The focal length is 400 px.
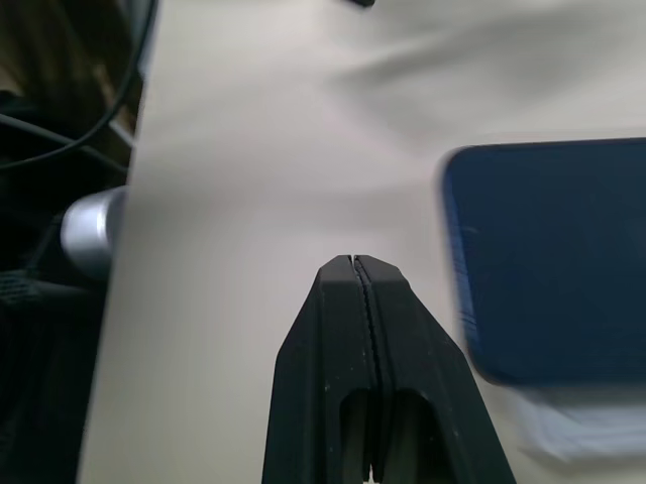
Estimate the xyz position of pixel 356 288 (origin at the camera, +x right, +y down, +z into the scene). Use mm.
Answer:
(7, 9, 75)

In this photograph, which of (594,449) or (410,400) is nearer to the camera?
(410,400)

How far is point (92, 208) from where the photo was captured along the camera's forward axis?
27.9 cm

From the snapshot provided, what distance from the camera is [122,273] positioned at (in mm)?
183

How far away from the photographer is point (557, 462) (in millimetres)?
112

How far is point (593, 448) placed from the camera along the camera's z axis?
0.11m

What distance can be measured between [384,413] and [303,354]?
0.051ft

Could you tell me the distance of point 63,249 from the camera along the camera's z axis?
275mm

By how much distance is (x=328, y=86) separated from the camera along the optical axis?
0.21 m

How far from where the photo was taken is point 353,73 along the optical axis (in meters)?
0.21

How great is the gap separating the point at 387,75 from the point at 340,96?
0.03 metres

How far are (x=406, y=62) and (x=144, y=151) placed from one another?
0.489 feet

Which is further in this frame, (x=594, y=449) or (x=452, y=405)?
(x=594, y=449)

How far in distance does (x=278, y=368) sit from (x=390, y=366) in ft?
0.06

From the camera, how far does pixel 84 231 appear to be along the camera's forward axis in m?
0.28

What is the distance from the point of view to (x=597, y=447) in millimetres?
112

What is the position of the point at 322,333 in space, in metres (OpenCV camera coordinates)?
(0.001, 0.015, 0.065)

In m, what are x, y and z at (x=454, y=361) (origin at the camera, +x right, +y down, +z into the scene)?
(0.022, 0.019, 0.064)

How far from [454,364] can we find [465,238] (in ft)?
0.20

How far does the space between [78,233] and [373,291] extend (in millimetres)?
270
